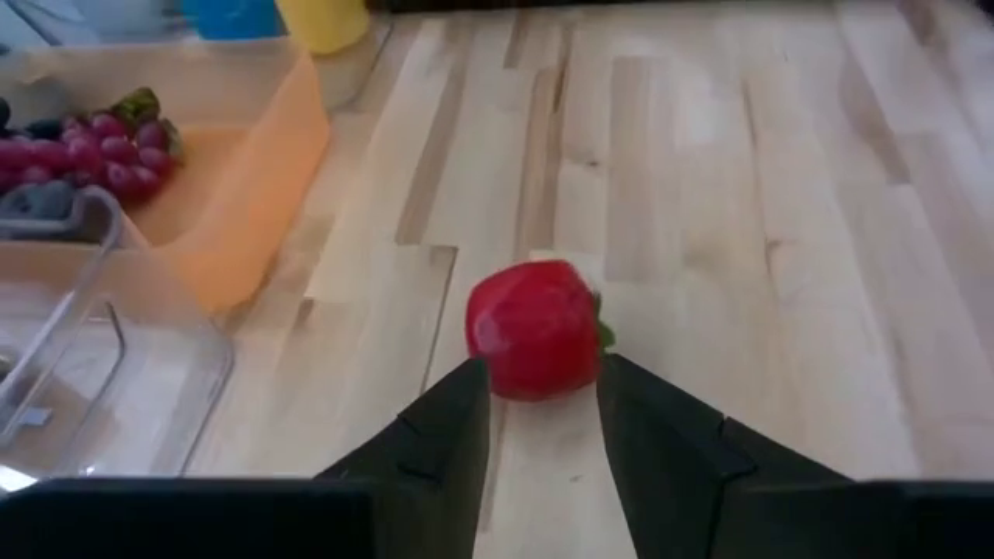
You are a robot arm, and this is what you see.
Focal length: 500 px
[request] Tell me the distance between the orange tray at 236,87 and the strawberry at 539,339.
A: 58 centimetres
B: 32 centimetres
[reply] B
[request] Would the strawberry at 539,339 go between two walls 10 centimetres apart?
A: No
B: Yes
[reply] B
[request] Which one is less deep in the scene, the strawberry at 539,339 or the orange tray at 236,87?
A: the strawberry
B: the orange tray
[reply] A
